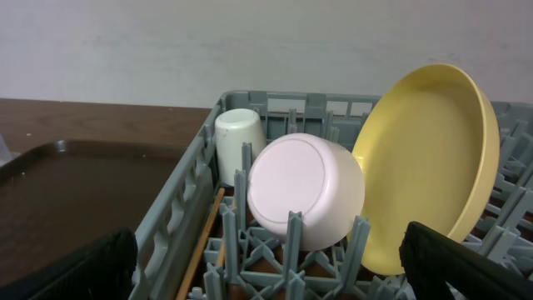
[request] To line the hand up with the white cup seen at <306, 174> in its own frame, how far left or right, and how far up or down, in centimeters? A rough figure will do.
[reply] Right: 4 centimeters, down: 5 centimeters
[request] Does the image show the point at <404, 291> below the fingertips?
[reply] Yes
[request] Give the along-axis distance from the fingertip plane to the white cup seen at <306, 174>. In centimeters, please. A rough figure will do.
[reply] ~14 centimeters
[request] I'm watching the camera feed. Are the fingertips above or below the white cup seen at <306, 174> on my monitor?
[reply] Below
